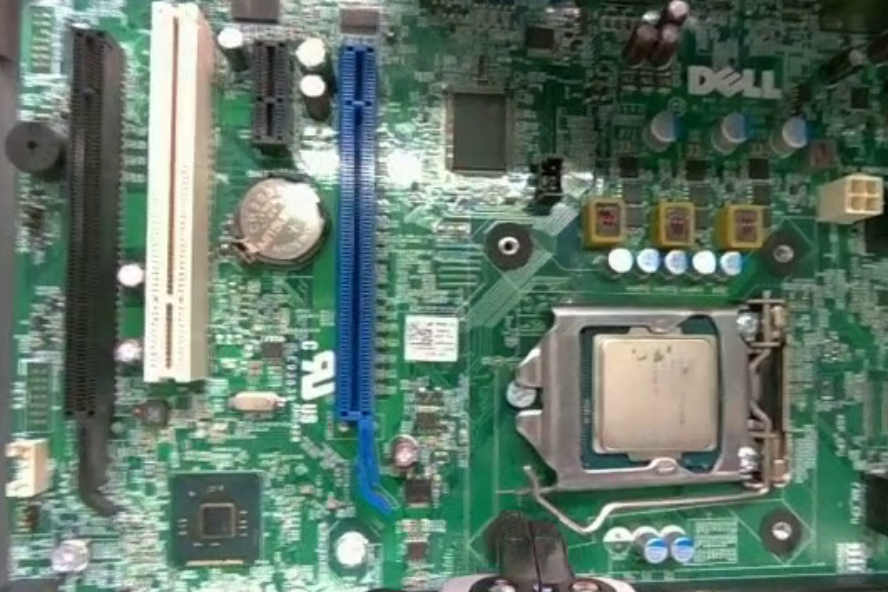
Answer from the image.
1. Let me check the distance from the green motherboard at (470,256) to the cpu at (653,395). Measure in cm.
6
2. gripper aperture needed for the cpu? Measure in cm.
3
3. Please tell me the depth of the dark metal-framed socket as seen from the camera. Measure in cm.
17
